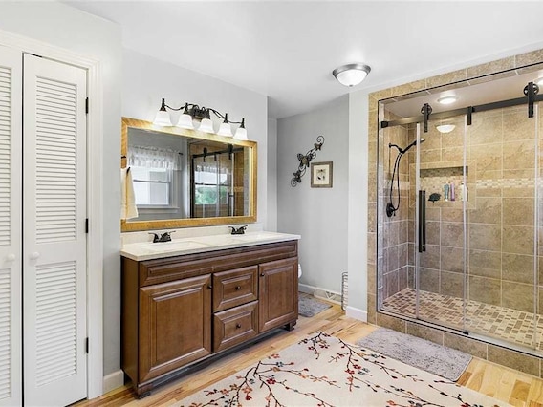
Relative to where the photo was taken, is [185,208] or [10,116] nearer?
[10,116]

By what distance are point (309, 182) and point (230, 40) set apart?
2.32 m

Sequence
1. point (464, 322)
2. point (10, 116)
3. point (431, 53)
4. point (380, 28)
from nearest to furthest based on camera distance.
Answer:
point (10, 116) < point (380, 28) < point (431, 53) < point (464, 322)

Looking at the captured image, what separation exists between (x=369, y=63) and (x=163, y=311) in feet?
8.46

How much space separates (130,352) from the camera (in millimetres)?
2055

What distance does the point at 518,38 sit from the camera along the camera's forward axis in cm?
229

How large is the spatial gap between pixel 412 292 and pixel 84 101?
3609mm

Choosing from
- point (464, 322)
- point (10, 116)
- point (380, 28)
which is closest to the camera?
point (10, 116)

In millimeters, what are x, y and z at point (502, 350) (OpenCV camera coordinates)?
(1813, 1154, 2496)

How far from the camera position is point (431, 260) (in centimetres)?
368

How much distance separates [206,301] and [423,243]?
2490 millimetres

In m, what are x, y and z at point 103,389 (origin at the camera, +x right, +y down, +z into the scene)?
(-1.12, 1.24, 2.04)

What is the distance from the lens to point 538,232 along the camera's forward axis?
10.3 ft

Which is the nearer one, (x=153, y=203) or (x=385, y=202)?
(x=153, y=203)

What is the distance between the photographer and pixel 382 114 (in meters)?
3.30

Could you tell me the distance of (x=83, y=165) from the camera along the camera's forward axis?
77.6 inches

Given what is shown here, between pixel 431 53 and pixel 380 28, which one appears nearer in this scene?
pixel 380 28

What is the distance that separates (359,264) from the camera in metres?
3.40

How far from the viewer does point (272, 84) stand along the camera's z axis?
3.21 metres

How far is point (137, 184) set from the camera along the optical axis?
2.50 meters

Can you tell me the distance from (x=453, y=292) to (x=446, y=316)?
531mm

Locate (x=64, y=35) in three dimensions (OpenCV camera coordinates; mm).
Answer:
(-1270, -1028, 1877)

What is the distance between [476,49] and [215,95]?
2.22 m
